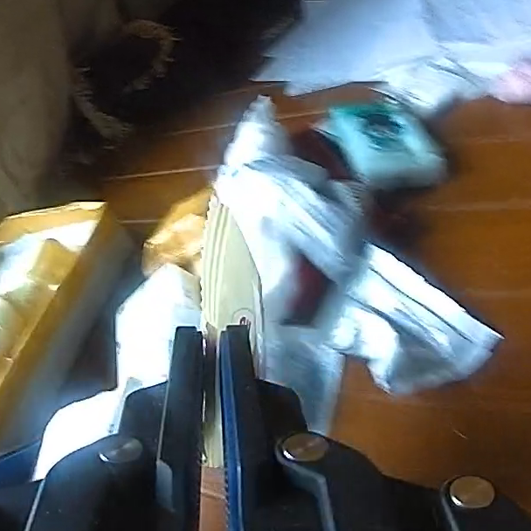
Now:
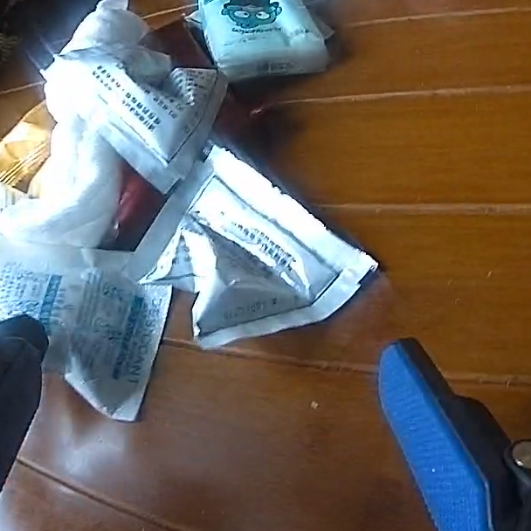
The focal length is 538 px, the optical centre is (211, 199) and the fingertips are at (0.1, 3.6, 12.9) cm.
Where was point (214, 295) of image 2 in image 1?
[395, 361]
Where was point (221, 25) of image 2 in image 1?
[359, 142]
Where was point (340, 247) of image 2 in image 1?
[473, 324]
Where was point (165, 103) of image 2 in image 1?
[337, 211]
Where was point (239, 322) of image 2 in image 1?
[412, 378]
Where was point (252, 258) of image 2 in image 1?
[414, 333]
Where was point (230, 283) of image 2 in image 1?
[407, 352]
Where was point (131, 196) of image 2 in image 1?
[303, 282]
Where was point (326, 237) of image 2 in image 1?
[463, 317]
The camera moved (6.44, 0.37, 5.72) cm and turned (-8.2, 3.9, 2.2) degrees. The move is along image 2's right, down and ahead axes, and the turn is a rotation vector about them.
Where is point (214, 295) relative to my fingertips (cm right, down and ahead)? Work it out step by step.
Match in image 1: (395, 361)
Lens distortion: too large to triangulate
Depth ≈ 16.3 cm
Right of the camera = (x − centre x) × depth / focal length = (214 − 211) × 16.3 / 538 = 0.1 cm
Down from the camera = (y − centre y) × depth / focal length = (295 − 199) × 16.3 / 538 = 2.9 cm
Offset = (right, down, depth) − fingertips = (0.1, 2.9, 16.3) − (0.1, 3.6, 12.9) = (0.0, -0.7, 3.4) cm
Between the fingers? no
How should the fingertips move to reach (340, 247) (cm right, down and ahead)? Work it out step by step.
Match in image 1: (473, 324)
Lens distortion: too large to triangulate
Depth ≈ 18.2 cm
Right of the camera ≈ 4.5 cm
Down from the camera ≈ 1.7 cm
Offset = (right, down, depth) − fingertips = (4.5, 1.7, 18.2) − (0.1, 3.6, 12.9) = (4.4, -1.9, 5.3) cm
Between the fingers? no
